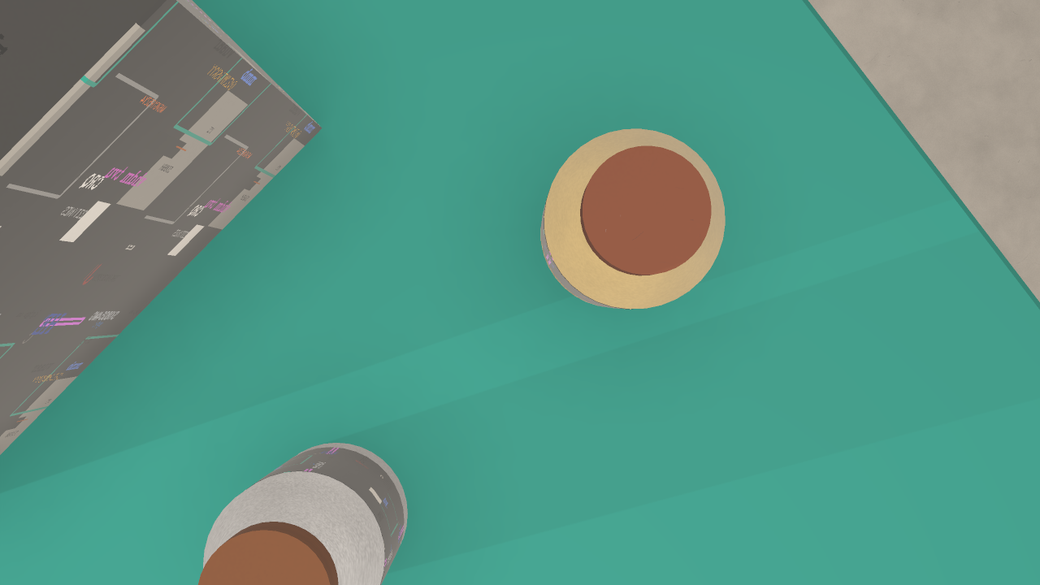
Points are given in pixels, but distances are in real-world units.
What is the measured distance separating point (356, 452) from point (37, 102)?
20.5cm

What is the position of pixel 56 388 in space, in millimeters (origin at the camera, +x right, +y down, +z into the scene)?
(-140, 29, 452)

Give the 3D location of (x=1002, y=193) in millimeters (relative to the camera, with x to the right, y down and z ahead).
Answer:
(427, -87, 1323)

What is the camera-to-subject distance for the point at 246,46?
0.464m

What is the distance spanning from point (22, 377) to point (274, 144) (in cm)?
9.4

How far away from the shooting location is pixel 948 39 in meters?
1.324

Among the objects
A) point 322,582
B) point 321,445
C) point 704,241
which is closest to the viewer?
point 322,582

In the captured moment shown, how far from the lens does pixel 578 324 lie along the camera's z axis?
0.464 metres

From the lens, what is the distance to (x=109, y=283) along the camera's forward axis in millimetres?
398

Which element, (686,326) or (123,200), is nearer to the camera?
(123,200)

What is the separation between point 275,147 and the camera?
43.0 centimetres

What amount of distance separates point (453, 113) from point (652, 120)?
62 mm

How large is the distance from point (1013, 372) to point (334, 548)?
229 mm

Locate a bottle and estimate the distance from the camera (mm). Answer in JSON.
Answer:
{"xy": [632, 220], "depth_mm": 347}

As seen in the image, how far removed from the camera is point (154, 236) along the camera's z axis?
1.304ft

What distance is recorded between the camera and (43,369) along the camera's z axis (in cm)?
41.7

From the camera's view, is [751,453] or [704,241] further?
[751,453]

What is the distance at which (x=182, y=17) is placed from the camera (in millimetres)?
277
